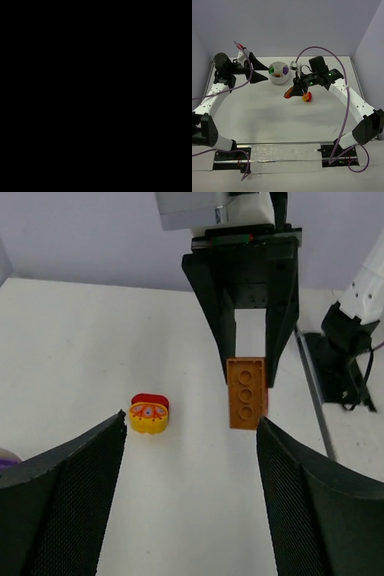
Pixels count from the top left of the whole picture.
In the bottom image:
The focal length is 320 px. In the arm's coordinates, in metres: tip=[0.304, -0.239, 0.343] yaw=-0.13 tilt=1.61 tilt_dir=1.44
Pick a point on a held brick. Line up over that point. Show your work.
Held brick: pixel (247, 392)
Spot straight below the gripper: (181, 572)
Gap right in the image: about 0.050 m
Gap up in the image: about 0.092 m
Image right, in the arm's axes = (cos(yaw), sin(yaw)) = (cos(-0.13), sin(-0.13)) = (0.992, -0.130)
Image up, in the arm's axes = (-sin(yaw), cos(yaw)) = (0.130, 0.992)
Move = gap right * image right + gap up * image up = 0.050 * (0.992, -0.130) + 0.092 * (0.130, 0.992) = (0.062, 0.085) m
Goal = tip + move = (0.304, -0.239) + (0.062, 0.085) = (0.366, -0.154) m
Length of the move = sqrt(0.062^2 + 0.085^2) = 0.105 m
Lined up before the move (within 0.02 m)? 0.105 >= 0.02, so no
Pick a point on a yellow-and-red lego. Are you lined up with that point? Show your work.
Yellow-and-red lego: pixel (150, 415)
Spot straight below the gripper: (181, 572)
Gap right in the image: about -0.062 m
Gap up in the image: about 0.217 m
Image right, in the arm's axes = (cos(yaw), sin(yaw)) = (cos(-0.13), sin(-0.13)) = (0.992, -0.130)
Image up, in the arm's axes = (-sin(yaw), cos(yaw)) = (0.130, 0.992)
Move = gap right * image right + gap up * image up = -0.062 * (0.992, -0.130) + 0.217 * (0.130, 0.992) = (-0.033, 0.223) m
Goal = tip + move = (0.304, -0.239) + (-0.033, 0.223) = (0.271, -0.016) m
Length of the move = sqrt((-0.033)^2 + 0.223^2) = 0.225 m
Lined up (within 0.02 m)? 0.225 >= 0.02, so no
